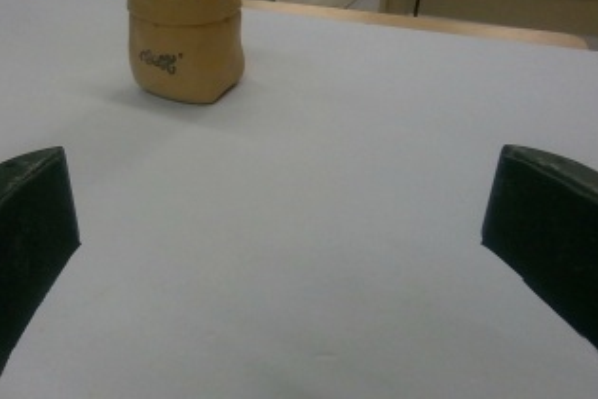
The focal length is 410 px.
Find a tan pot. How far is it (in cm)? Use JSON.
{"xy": [186, 59], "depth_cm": 27.6}
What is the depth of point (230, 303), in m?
0.168
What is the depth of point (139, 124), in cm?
28.1
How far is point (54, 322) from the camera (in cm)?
16.4
